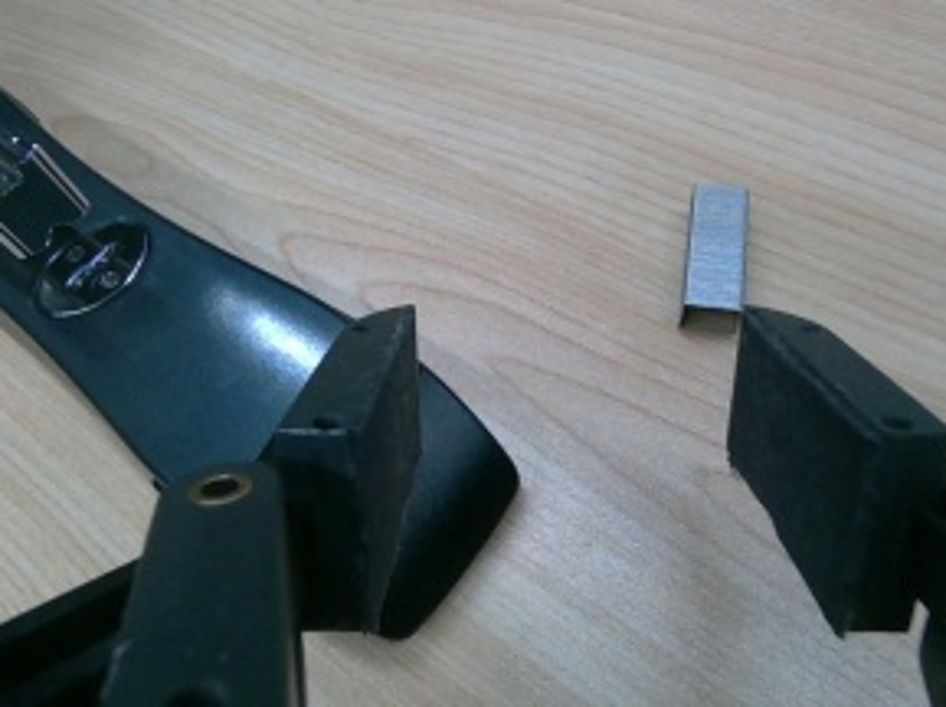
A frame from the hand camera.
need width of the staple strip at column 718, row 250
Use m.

0.013 m

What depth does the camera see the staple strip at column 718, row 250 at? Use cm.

15.7 cm

